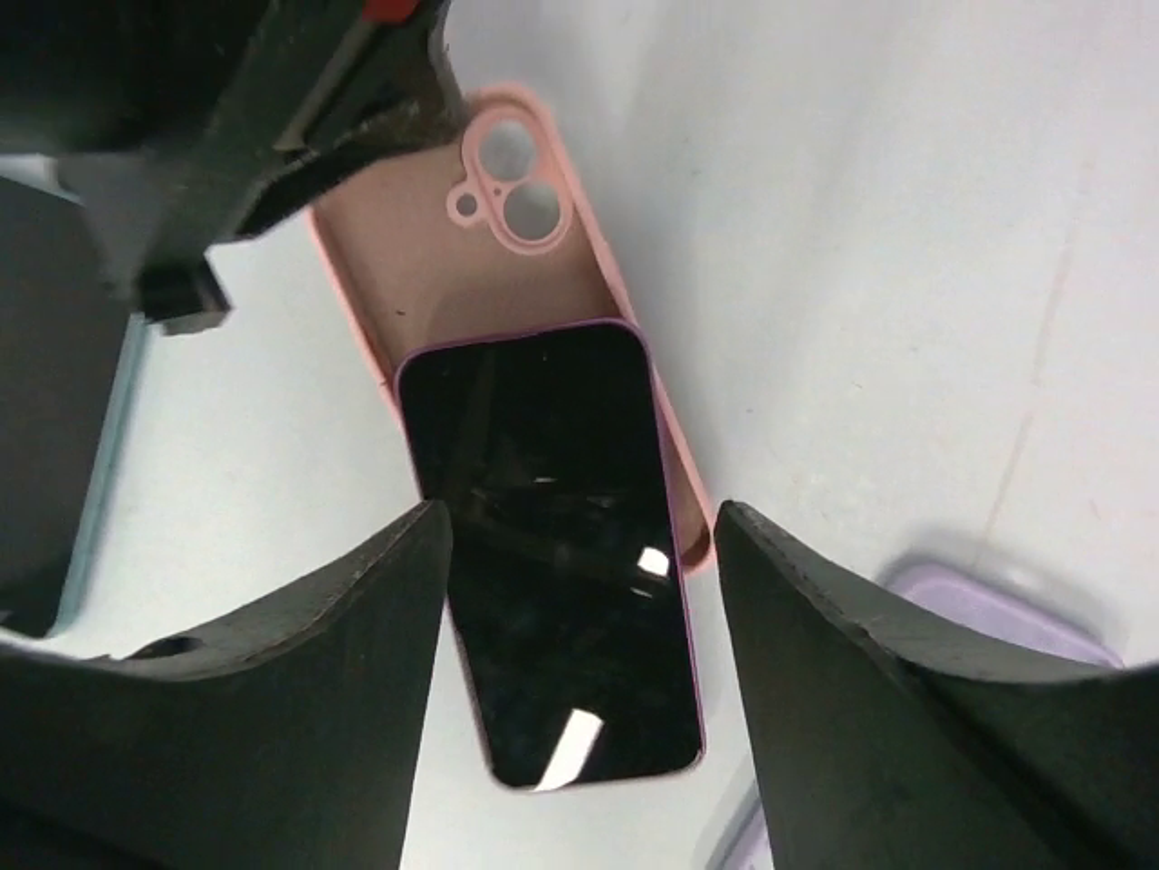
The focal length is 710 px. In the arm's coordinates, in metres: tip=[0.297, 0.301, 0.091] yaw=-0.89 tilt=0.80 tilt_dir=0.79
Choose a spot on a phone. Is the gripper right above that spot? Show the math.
Phone: at (533, 430)
Going straight down, the gripper lands at: (606, 480)
Offset right in the picture ≈ -0.021 m
Offset up in the picture ≈ 0.014 m
Picture right, in the arm's axes = (cos(yaw), sin(yaw)) = (cos(-0.89), sin(-0.89)) = (0.629, -0.777)
Picture up, in the arm's axes = (-sin(yaw), cos(yaw)) = (0.777, 0.629)
Move = offset right × picture right + offset up × picture up = -0.021 × (0.629, -0.777) + 0.014 × (0.777, 0.629) = (-0.002, 0.025) m
Target = tip + move = (0.297, 0.301) + (-0.002, 0.025) = (0.295, 0.326) m
Length of the move = √((-0.002)² + 0.025²) = 0.025 m
Lined up (within 0.02 m)? 0.025 ≥ 0.02, so no
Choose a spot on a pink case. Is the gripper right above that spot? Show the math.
Pink case: at (428, 272)
Going straight down, the gripper lands at: (606, 480)
Offset right in the picture ≈ -0.056 m
Offset up in the picture ≈ 0.061 m
Picture right, in the arm's axes = (cos(yaw), sin(yaw)) = (cos(-0.89), sin(-0.89)) = (0.629, -0.777)
Picture up, in the arm's axes = (-sin(yaw), cos(yaw)) = (0.777, 0.629)
Move = offset right × picture right + offset up × picture up = -0.056 × (0.629, -0.777) + 0.061 × (0.777, 0.629) = (0.012, 0.082) m
Target = tip + move = (0.297, 0.301) + (0.012, 0.082) = (0.309, 0.383) m
Length of the move = √(0.012² + 0.082²) = 0.083 m
Lined up (within 0.02 m)? 0.083 ≥ 0.02, so no
